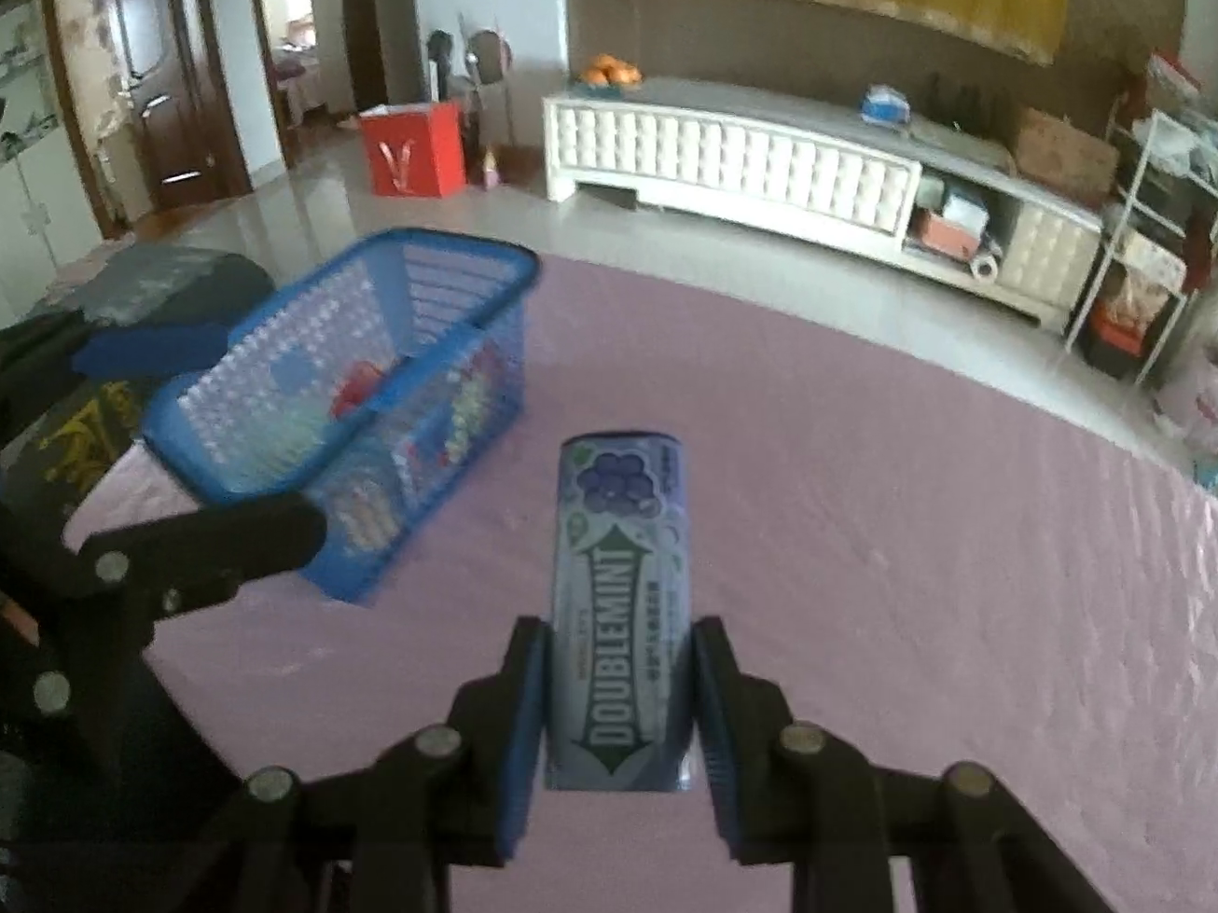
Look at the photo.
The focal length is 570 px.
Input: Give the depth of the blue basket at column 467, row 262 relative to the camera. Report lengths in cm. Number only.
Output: 40.1
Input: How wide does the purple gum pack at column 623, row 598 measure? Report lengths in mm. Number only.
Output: 29
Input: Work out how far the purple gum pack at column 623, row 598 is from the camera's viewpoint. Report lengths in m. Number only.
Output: 0.115
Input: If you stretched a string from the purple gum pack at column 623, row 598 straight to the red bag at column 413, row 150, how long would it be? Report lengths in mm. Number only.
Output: 2176
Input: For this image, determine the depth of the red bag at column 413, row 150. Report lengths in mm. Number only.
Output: 1733
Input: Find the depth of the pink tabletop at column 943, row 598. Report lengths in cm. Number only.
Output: 34.4
